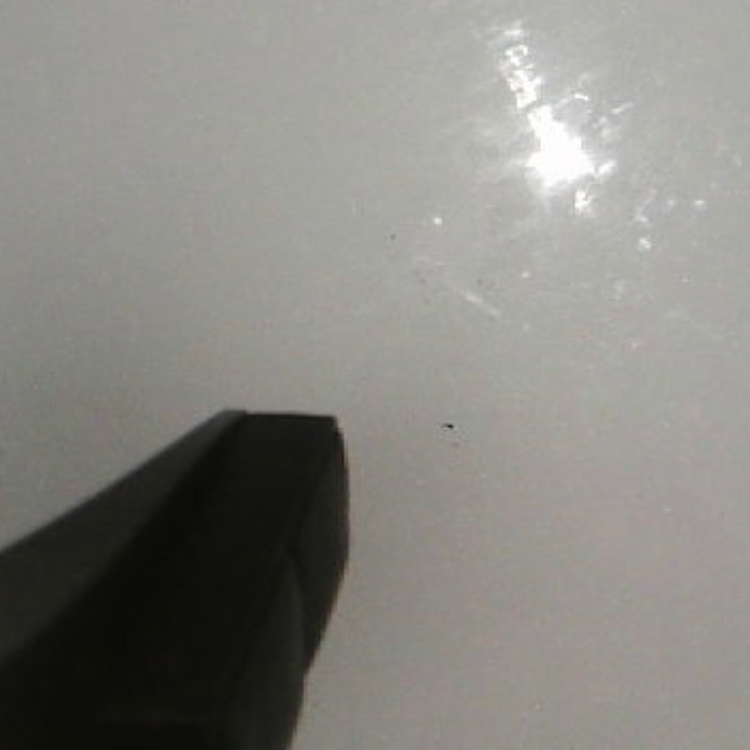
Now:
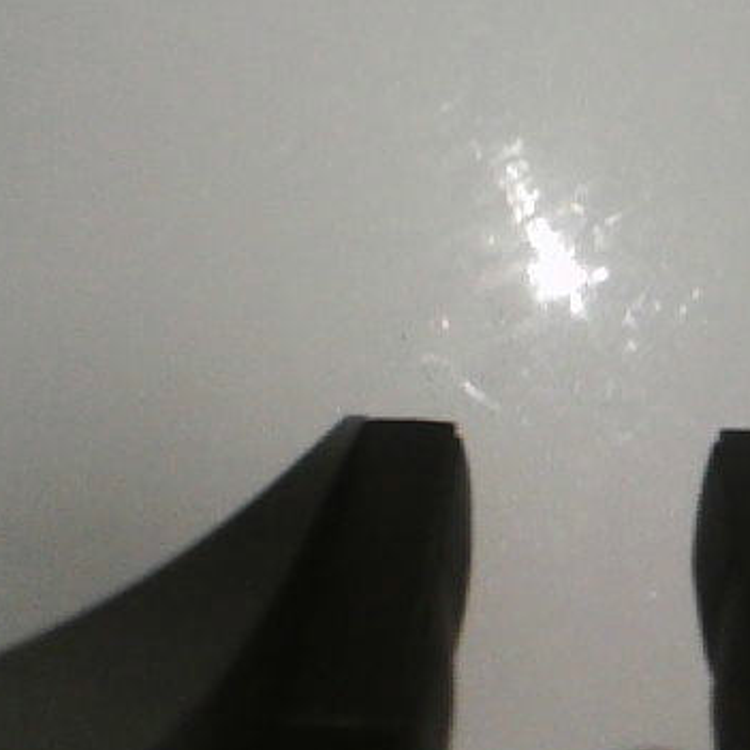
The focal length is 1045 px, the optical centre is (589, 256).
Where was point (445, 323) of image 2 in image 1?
[438, 222]
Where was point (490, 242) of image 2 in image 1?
[487, 133]
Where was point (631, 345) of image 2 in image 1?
[643, 244]
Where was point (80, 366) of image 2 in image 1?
[42, 268]
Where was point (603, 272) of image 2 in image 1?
[612, 166]
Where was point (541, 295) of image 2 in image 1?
[544, 191]
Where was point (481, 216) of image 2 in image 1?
[478, 105]
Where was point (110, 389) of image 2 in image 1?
[75, 294]
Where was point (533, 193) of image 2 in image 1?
[534, 80]
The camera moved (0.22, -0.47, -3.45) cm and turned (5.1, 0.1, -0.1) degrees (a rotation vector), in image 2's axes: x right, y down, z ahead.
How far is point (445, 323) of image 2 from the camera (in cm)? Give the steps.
In image 1: (438, 222)
Lens distortion: small
Corrected for the turn = (438, 222) rotated by (-5.1, -0.1, 0.1) degrees = (436, 315)
Shift in x = 436 - 445 = -9 px, too small to triangulate
Estimated depth: about 39.5 cm
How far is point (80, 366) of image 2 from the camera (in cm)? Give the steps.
In image 1: (42, 268)
Lens distortion: small
Corrected for the turn = (42, 268) rotated by (-5.1, -0.1, 0.1) degrees = (37, 360)
Shift in x = 37 - 80 = -43 px
Pixels from centre = 37 - 589 = -552 px
Depth = (focal length * move right - pixels from centre * move ahead) / shift = (1045 * 0.22 - (-552) * (-3.45)) / (-43) = (229.9 - 1904.4) / (-43) = -1674.5 / (-43) = 38.9 cm
